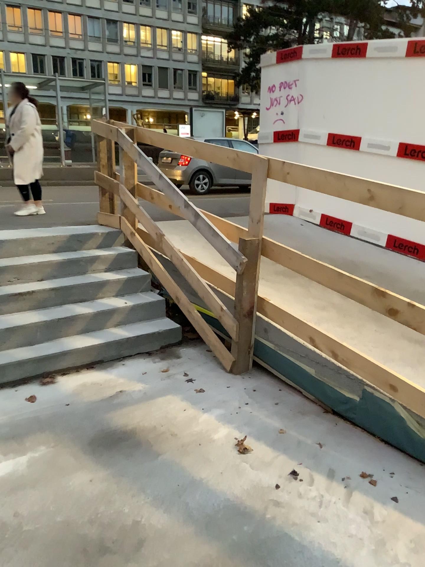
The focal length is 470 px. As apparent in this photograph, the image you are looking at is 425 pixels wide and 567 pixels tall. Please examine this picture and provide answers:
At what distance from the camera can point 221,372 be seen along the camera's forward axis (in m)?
3.41

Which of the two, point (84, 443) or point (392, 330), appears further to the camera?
point (392, 330)

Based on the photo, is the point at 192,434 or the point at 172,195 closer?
the point at 192,434

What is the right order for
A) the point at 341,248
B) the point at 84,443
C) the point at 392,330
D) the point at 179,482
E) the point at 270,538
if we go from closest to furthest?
the point at 270,538
the point at 179,482
the point at 84,443
the point at 392,330
the point at 341,248

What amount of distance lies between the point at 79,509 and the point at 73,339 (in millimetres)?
1665

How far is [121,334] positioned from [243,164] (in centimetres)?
163

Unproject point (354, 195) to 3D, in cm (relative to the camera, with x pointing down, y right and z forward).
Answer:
(-44, 76, 249)

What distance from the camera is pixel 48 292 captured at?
12.6ft

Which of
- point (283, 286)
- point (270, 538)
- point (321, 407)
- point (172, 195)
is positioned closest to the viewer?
point (270, 538)

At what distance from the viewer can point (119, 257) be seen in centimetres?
445

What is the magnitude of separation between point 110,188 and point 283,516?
3473 millimetres

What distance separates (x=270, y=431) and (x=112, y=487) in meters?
0.92

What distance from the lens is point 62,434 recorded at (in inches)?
105

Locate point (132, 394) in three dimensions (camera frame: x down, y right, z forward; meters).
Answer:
(0.78, -0.52, 3.12)

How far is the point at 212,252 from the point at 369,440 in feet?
7.79

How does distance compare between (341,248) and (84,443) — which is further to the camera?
(341,248)

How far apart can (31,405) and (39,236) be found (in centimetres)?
191

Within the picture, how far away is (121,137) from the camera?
14.0ft

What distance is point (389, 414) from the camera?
97.5 inches

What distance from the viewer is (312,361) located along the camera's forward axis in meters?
2.94

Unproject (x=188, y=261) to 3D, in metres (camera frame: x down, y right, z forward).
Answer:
(-0.13, -0.19, 3.82)

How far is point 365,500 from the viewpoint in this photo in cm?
212

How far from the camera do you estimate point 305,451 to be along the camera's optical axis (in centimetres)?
247
